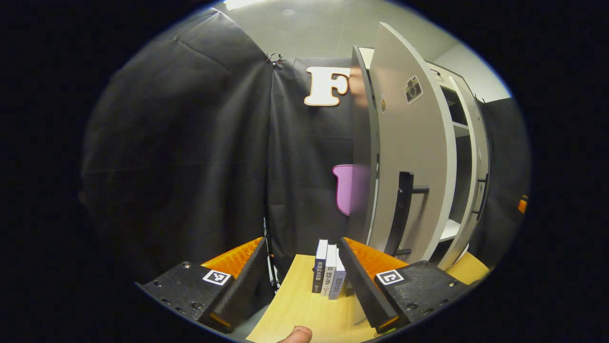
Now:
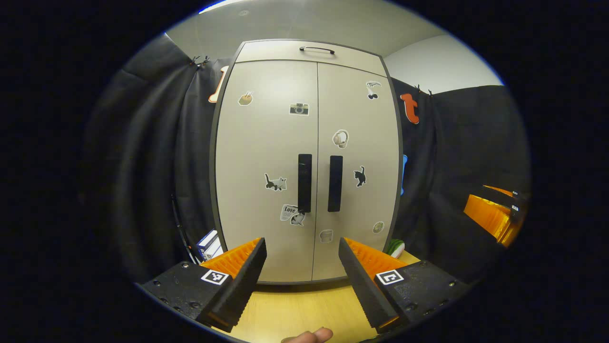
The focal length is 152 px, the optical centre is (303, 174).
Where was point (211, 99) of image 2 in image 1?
[308, 101]
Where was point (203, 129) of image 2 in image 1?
[302, 133]
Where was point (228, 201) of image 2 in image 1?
hidden
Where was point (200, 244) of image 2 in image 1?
[318, 257]
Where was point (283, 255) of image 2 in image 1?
hidden
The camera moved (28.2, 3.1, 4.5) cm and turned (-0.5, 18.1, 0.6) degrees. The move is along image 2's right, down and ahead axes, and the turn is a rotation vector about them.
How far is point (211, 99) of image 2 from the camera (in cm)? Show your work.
In image 1: (308, 101)
Lens distortion: too large to triangulate
Estimated depth ≈ 59.3 cm
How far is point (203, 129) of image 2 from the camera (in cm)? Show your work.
In image 1: (302, 133)
Lens distortion: too large to triangulate
Estimated depth ≈ 62.6 cm
